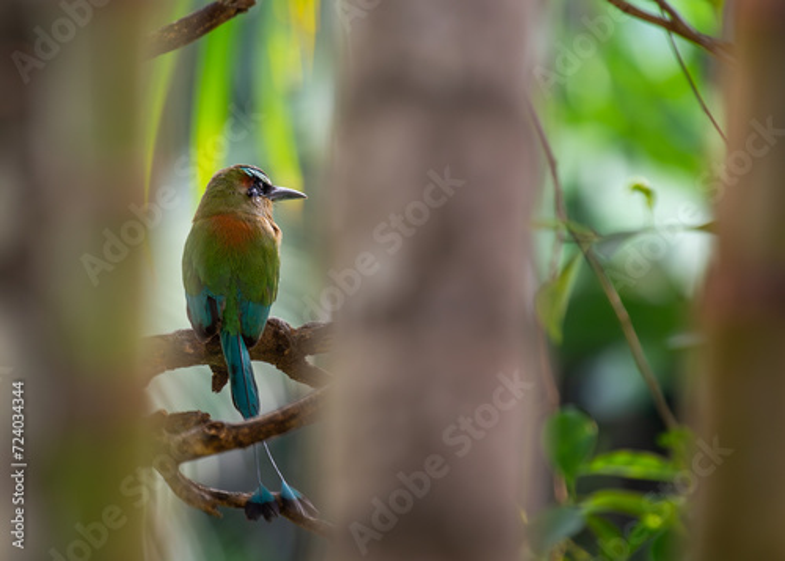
Report the depth value at the thin twig near (605, 282). I need it in centimeters. Answer in JSON.
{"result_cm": 165}
What would you say the width of the thin twig near (605, 282) is (centimeters)? Answer in JSON.
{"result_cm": 1}
How wide is the bird, for grasping purposes (centimeters)? Answer in JSON.
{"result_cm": 9}
camera to the perch branch near (267, 351) distance pls
I need it in centimeters. Answer in JSON.
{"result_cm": 156}
Distance of the bird from the lens (centimeters)? Answer in JSON.
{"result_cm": 160}
What's the span of the bird along its longest direction (centimeters)? Answer in JSON.
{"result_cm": 34}
